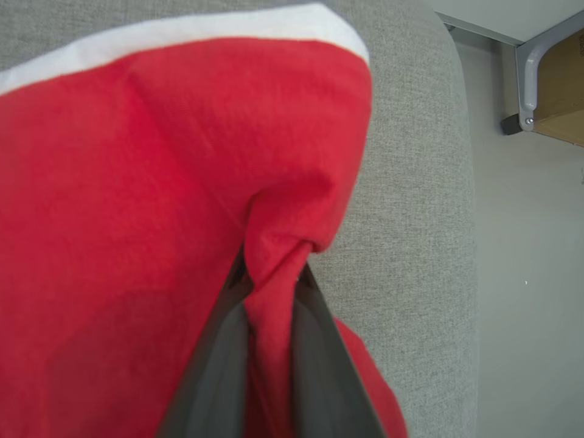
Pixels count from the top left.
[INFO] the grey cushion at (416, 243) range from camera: 184 millimeters
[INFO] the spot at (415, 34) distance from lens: 194 millimeters
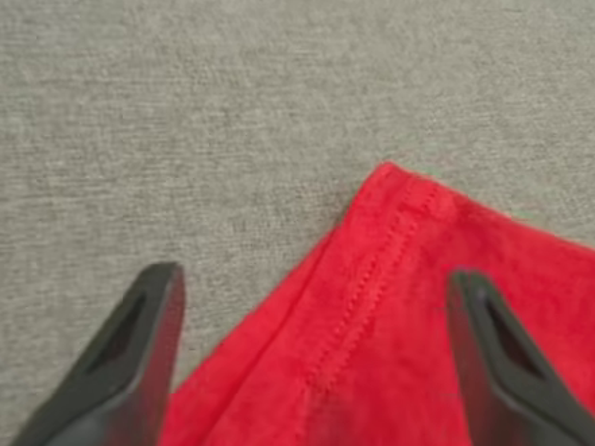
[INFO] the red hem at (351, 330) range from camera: 151 millimeters
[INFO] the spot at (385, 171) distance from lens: 172 millimeters
